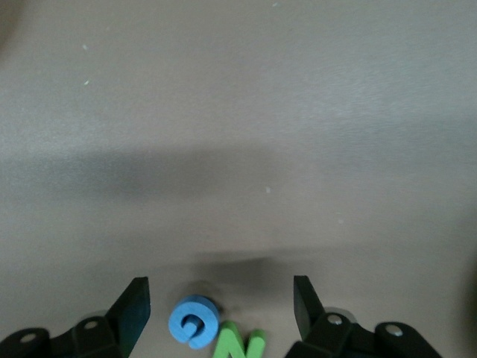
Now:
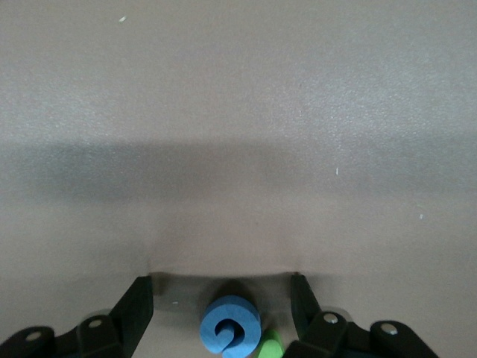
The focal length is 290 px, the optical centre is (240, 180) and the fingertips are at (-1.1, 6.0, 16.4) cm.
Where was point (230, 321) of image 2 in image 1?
[193, 316]
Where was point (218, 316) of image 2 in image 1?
[183, 312]
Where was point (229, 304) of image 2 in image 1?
[190, 302]
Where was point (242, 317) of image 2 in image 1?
[202, 312]
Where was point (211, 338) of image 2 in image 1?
[178, 330]
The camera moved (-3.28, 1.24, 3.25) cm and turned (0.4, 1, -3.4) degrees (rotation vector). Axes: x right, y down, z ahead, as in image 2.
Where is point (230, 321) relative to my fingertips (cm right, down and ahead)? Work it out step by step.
Match in image 1: (193, 316)
Lens distortion: small
Without the rotation = (193, 316) rotated by (-0.4, -1, 3.4) degrees = (180, 316)
Parallax in x = 180 − 230 = -50 px
Pixels from centre = 180 − 240 = -60 px
Depth = (focal length × move right − pixels from centre × move ahead) / parallax = (290 × (-3.28) − (-60) × 3.25) / (-50) = (-951.2 − (-195)) / (-50) = -756.2 / (-50) = 15.1 cm
Right of the camera = (x − centre x) × depth / focal length = (230 − 240) × 15.1 / 290 = -0.5 cm
Down from the camera = (y − centre y) × depth / focal length = (321 − 180) × 15.1 / 290 = 7.3 cm
From the fingertips = (right, down, depth) − fingertips = (-0.5, 7.3, 15.1) − (-1.1, 6.0, 16.4) = (0.6, 1.3, -1.3) cm
Would closing now pinch that exact spot? maybe
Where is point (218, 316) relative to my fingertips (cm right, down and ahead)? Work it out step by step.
Match in image 1: (183, 312)
Lens distortion: small
Without the rotation = (183, 312) rotated by (-0.4, -1, 3.4) degrees = (170, 311)
Parallax in x = 170 − 218 = -48 px
Pixels from centre = 170 − 240 = -70 px
Depth = (focal length × move right − pixels from centre × move ahead) / parallax = (290 × (-3.28) − (-70) × 3.25) / (-48) = (-951.2 − (-227.5)) / (-48) = -723.7 / (-48) = 15.1 cm
Right of the camera = (x − centre x) × depth / focal length = (218 − 240) × 15.1 / 290 = -1.1 cm
Down from the camera = (y − centre y) × depth / focal length = (316 − 180) × 15.1 / 290 = 7.1 cm
From the fingertips = (right, down, depth) − fingertips = (-1.1, 7.1, 15.1) − (-1.1, 6.0, 16.4) = (0.0, 1.1, -1.3) cm
Would closing now pinch that exact spot? maybe
